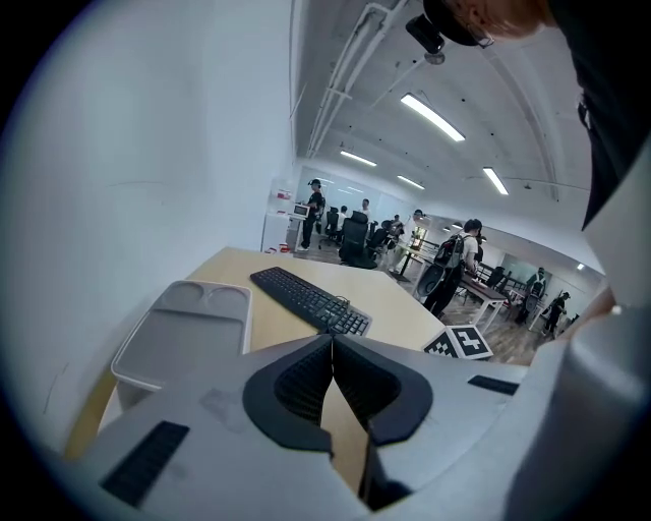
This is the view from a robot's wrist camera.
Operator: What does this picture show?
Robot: A fisheye view from a gripper over a light wooden table with a keyboard and a grey tray, in a white room where several people are standing or sitting among desks and chairs.
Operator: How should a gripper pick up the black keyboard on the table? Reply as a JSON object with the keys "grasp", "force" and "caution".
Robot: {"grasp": "pinch across its narrow side near the middle", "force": "gentle but firm", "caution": "avoid pressing the keys and watch for the cable"}
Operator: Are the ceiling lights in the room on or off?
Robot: They are on.
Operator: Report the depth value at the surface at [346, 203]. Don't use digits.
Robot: four hundred ninety-one centimetres
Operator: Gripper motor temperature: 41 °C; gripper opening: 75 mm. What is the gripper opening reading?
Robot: 75 mm
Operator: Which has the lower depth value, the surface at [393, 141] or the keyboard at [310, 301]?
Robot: the keyboard at [310, 301]
